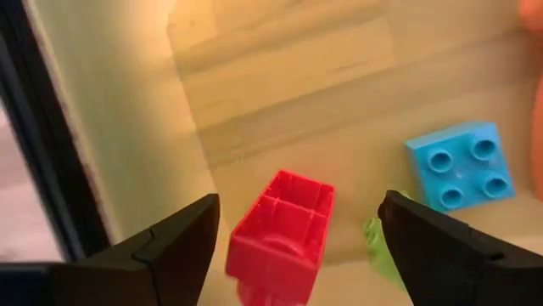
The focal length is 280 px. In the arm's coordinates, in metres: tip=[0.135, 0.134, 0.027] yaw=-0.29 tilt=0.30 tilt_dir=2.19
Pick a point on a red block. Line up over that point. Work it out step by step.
Red block: pixel (279, 234)
Spot straight below the gripper: (308, 184)
Offset right in the picture ~ -0.007 m
Offset up in the picture ~ -0.011 m
Picture right, in the arm's axes = (cos(yaw), sin(yaw)) = (cos(-0.29), sin(-0.29)) = (0.958, -0.286)
Picture up, in the arm's axes = (-sin(yaw), cos(yaw)) = (0.286, 0.958)
Move = offset right * picture right + offset up * picture up = -0.007 * (0.958, -0.286) + (-0.011) * (0.286, 0.958) = (-0.010, -0.009) m
Target = tip + move = (0.135, 0.134) + (-0.010, -0.009) = (0.125, 0.125) m
Distance to move = sqrt((-0.010)**2 + (-0.009)**2) = 0.013 m
Lined up before moving (within 0.02 m)? 0.013 < 0.02, so yes
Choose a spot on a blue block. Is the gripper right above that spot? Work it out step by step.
Blue block: pixel (462, 166)
Spot straight below the gripper: (308, 184)
Offset right in the picture ~ 0.065 m
Offset up in the picture ~ 0.014 m
Picture right, in the arm's axes = (cos(yaw), sin(yaw)) = (cos(-0.29), sin(-0.29)) = (0.958, -0.286)
Picture up, in the arm's axes = (-sin(yaw), cos(yaw)) = (0.286, 0.958)
Move = offset right * picture right + offset up * picture up = 0.065 * (0.958, -0.286) + 0.014 * (0.286, 0.958) = (0.066, -0.005) m
Target = tip + move = (0.135, 0.134) + (0.066, -0.005) = (0.201, 0.129) m
Distance to move = sqrt(0.066**2 + (-0.005)**2) = 0.066 m
Lined up (within 0.02 m)? 0.066 >= 0.02, so no
